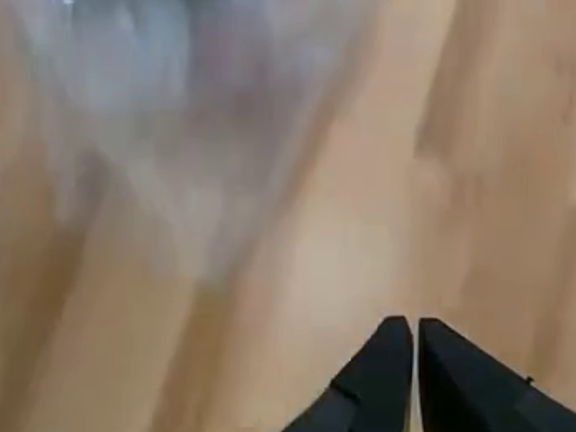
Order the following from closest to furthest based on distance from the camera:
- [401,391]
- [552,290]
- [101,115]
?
[401,391] < [552,290] < [101,115]

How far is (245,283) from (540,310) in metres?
0.15

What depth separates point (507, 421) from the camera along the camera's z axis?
0.196 feet

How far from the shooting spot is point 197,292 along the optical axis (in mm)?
292

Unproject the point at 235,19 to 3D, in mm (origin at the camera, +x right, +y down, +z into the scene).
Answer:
(-28, -110, 316)

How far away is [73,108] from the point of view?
0.32m

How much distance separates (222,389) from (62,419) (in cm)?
8.6

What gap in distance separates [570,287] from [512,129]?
0.09 meters

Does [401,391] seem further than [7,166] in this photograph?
No

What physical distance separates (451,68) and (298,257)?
0.432 ft

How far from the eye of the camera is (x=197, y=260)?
0.968 ft

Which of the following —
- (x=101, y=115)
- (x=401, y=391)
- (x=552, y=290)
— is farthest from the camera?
(x=101, y=115)

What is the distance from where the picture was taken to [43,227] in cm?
31.4

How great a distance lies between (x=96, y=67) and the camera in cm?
32.6

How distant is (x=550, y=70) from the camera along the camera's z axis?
27.8cm

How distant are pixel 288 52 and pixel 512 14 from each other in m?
0.12

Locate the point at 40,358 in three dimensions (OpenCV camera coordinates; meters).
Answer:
(-0.130, 0.076, 0.301)

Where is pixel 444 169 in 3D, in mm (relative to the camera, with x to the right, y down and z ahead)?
(84, -25, 279)

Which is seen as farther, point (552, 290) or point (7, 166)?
point (7, 166)

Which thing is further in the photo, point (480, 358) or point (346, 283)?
point (346, 283)

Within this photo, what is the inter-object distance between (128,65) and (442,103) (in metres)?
0.18

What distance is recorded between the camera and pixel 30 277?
310 mm

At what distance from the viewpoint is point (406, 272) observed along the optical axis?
273mm
